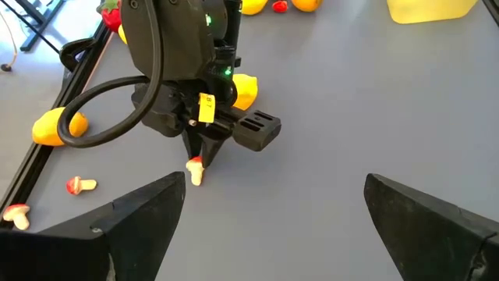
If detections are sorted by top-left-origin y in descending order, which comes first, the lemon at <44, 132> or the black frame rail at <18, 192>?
the black frame rail
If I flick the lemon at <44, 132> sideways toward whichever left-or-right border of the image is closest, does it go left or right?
left
